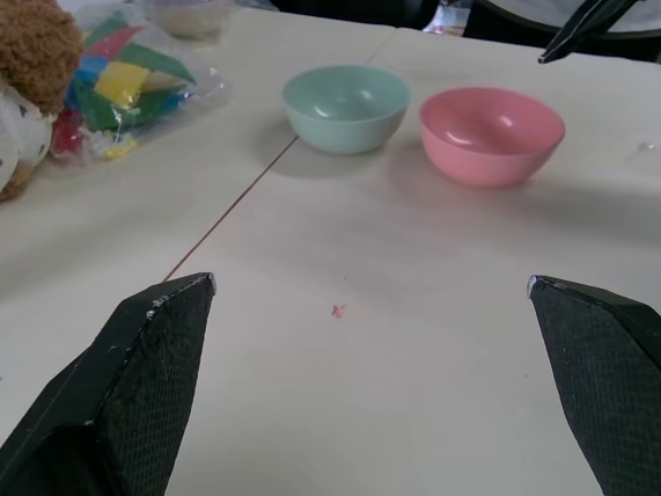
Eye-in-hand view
How far from the camera would you say the pink bowl is? Measure in cm. No need to be exact. Number only. Don't guess: give "NOT_FOUND" if it isn't shown.
=> 44
Estimate depth: the green bowl. Measure in cm. No need to be exact. Number only. Don't guess: give "NOT_FOUND" if it isn't shown.
=> 47
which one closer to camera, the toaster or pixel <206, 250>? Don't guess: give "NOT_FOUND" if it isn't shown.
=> NOT_FOUND
